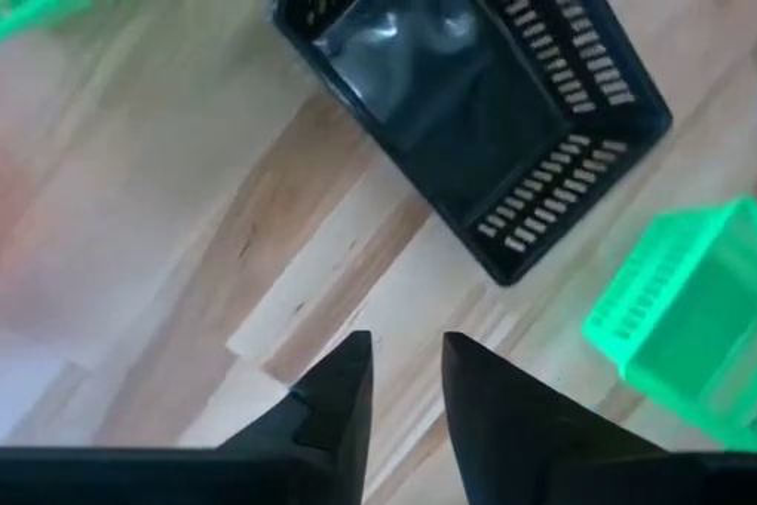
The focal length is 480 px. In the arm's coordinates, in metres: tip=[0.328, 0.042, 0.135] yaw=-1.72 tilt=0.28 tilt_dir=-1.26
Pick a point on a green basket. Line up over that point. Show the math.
Green basket: pixel (716, 320)
Spot straight below the gripper: (320, 244)
Gap right in the image ≈ 0.270 m
Gap up in the image ≈ -0.065 m
Image right, in the arm's axes = (cos(yaw), sin(yaw)) = (cos(-1.72), sin(-1.72)) = (-0.149, -0.989)
Image up, in the arm's axes = (-sin(yaw), cos(yaw)) = (0.989, -0.149)
Move = gap right × image right + gap up × image up = 0.270 × (-0.149, -0.989) + (-0.065) × (0.989, -0.149) = (-0.105, -0.257) m
Target = tip + move = (0.328, 0.042) + (-0.105, -0.257) = (0.223, -0.215) m
Distance to move = √((-0.105)² + (-0.257)²) = 0.278 m
Lined up to begin with (within 0.02 m)? 0.278 ≥ 0.02, so no
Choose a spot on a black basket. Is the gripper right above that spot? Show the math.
Black basket: pixel (497, 89)
Spot straight below the gripper: (320, 244)
Gap right in the image ≈ 0.096 m
Gap up in the image ≈ 0.080 m
Image right, in the arm's axes = (cos(yaw), sin(yaw)) = (cos(-1.72), sin(-1.72)) = (-0.149, -0.989)
Image up, in the arm's axes = (-sin(yaw), cos(yaw)) = (0.989, -0.149)
Move = gap right × image right + gap up × image up = 0.096 × (-0.149, -0.989) + 0.080 × (0.989, -0.149) = (0.065, -0.107) m
Target = tip + move = (0.328, 0.042) + (0.065, -0.107) = (0.393, -0.065) m
Distance to move = √(0.065² + (-0.107)²) = 0.125 m
Lined up (within 0.02 m)? 0.125 ≥ 0.02, so no
